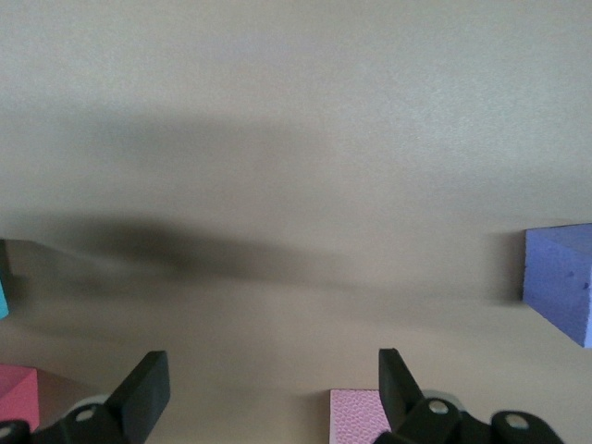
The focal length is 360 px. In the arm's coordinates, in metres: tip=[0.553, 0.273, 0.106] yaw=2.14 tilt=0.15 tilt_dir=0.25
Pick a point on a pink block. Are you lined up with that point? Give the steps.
Pink block: at (358, 420)
Where the gripper would land: (289, 265)
Error right in the picture ≈ 0.052 m
Error up in the picture ≈ -0.113 m
Picture right, in the arm's axes = (cos(yaw), sin(yaw)) = (cos(2.14), sin(2.14)) = (-0.539, 0.842)
Picture up, in the arm's axes = (-sin(yaw), cos(yaw)) = (-0.842, -0.539)
Move = error right × picture right + error up × picture up = 0.052 × (-0.539, 0.842) + (-0.113) × (-0.842, -0.539) = (0.067, 0.105) m
New position = tip + move = (0.553, 0.273) + (0.067, 0.105) = (0.620, 0.378) m
Length of the move = √(0.067² + 0.105²) = 0.125 m
Lined up (within 0.02 m)? 0.125 ≥ 0.02, so no
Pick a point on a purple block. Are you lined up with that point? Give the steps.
Purple block: at (558, 275)
Where the gripper would land: (289, 265)
Error right in the picture ≈ 0.177 m
Error up in the picture ≈ 0.006 m (measured parallel to the ground, though from here the point appears below the landing spot)
Picture right, in the arm's axes = (cos(yaw), sin(yaw)) = (cos(2.14), sin(2.14)) = (-0.539, 0.842)
Picture up, in the arm's axes = (-sin(yaw), cos(yaw)) = (-0.842, -0.539)
Move = error right × picture right + error up × picture up = 0.177 × (-0.539, 0.842) + 0.006 × (-0.842, -0.539) = (-0.100, 0.146) m
New position = tip + move = (0.553, 0.273) + (-0.100, 0.146) = (0.453, 0.419) m
Length of the move = √((-0.100)² + 0.146²) = 0.177 m
Lined up (within 0.02 m)? 0.177 ≥ 0.02, so no
